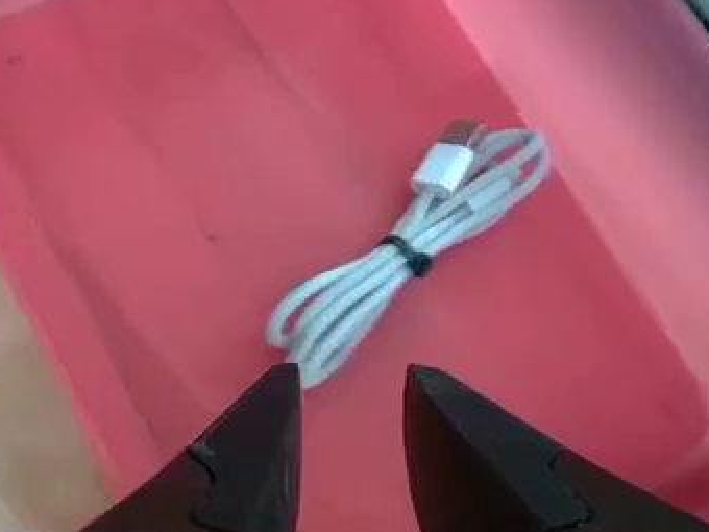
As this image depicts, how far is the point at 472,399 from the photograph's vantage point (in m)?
0.092

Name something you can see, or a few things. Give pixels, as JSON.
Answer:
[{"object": "white coiled cable", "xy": [409, 249]}]

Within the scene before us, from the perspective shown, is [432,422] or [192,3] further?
[192,3]

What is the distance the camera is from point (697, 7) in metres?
0.267

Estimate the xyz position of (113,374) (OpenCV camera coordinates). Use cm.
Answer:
(-6.9, 3.1, 18.7)

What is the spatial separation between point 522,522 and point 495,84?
206 millimetres

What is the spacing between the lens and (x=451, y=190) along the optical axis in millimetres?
210

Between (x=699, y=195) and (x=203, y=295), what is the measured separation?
154 mm

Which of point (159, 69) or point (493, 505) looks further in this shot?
point (159, 69)

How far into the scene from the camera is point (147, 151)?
20.9 centimetres

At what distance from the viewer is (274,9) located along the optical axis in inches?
9.31

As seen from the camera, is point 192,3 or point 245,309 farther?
point 192,3

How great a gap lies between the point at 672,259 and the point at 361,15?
0.443 ft

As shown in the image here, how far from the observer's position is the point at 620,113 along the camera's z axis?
22.4 cm

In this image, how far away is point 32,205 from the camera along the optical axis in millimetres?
195

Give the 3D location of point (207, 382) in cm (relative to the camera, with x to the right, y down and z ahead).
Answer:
(-4.3, 3.4, 19.3)

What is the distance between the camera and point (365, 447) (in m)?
0.198

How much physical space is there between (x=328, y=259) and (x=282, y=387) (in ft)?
0.400
